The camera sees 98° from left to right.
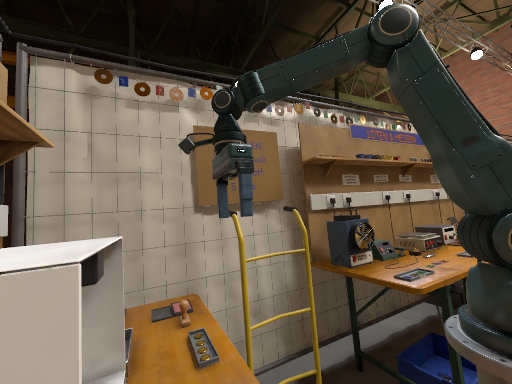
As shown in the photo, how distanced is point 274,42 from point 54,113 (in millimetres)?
12468

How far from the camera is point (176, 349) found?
61.1cm

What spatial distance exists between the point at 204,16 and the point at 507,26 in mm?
14891

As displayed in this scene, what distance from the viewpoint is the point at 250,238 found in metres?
1.485

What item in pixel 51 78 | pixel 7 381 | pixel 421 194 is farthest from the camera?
pixel 421 194

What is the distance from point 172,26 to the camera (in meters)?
9.746

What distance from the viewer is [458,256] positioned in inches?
52.37

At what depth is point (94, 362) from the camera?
0.410 metres

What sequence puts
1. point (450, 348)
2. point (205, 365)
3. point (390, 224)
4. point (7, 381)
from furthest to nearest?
point (390, 224), point (450, 348), point (205, 365), point (7, 381)

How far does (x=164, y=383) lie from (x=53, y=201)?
3.371 ft

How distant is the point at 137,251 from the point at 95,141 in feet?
2.040

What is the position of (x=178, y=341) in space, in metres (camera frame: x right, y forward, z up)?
(-0.228, 0.650, -0.439)

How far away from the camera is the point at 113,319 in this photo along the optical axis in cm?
43.0

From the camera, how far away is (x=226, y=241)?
139.3cm

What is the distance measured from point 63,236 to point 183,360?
3.006ft

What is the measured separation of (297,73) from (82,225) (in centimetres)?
122.2

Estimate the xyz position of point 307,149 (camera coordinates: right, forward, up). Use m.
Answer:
(0.372, 1.600, 0.307)

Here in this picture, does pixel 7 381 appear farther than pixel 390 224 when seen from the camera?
No

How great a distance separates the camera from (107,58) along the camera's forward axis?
11298 mm

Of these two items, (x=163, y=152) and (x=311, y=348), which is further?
(x=311, y=348)

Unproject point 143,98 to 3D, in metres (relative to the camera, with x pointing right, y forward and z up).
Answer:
(-0.658, 1.296, 0.547)

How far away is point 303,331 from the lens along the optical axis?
5.223 ft

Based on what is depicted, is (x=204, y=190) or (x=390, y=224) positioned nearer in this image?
(x=204, y=190)
